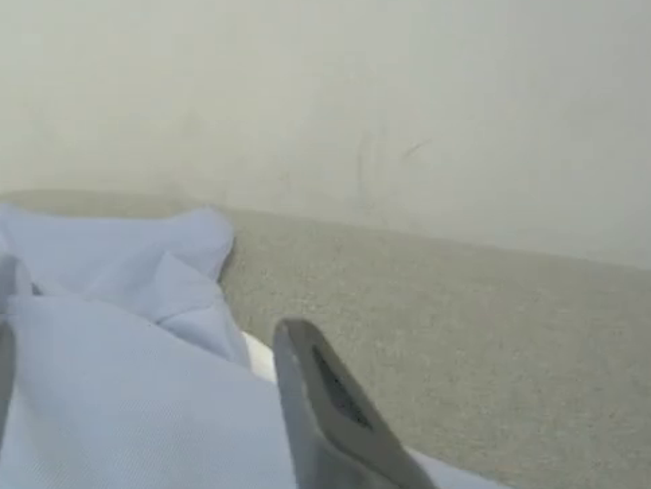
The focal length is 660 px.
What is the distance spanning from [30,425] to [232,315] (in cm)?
12.0

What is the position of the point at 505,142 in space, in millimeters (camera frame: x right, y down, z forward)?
(135, -79, 558)

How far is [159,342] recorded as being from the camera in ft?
0.780

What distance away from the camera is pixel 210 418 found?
221mm

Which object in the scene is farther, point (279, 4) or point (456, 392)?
point (279, 4)

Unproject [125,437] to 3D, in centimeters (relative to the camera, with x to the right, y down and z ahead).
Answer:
(-6.4, 6.3, 20.6)

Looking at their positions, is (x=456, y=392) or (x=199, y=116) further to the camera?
(x=199, y=116)

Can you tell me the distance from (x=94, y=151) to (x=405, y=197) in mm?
269

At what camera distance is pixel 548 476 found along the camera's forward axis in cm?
28.4

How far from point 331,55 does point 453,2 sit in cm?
9.0

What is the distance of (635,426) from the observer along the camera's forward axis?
0.319 m

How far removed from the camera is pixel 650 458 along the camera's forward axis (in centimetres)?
30.4

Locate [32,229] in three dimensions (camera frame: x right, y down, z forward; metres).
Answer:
(-0.173, -0.008, 0.371)

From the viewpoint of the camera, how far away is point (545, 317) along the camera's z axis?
385mm

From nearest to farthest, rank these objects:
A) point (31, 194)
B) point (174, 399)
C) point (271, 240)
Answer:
point (174, 399) < point (271, 240) < point (31, 194)

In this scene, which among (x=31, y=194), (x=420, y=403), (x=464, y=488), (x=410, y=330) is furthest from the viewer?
(x=31, y=194)

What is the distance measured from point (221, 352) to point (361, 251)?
0.159 metres

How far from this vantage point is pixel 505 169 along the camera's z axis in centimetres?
57.1

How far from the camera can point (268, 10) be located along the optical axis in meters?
0.490

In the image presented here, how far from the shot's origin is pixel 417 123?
0.546 m

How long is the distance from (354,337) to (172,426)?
5.42 inches

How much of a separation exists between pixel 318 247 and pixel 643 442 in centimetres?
18.7

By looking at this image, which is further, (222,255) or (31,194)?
(31,194)
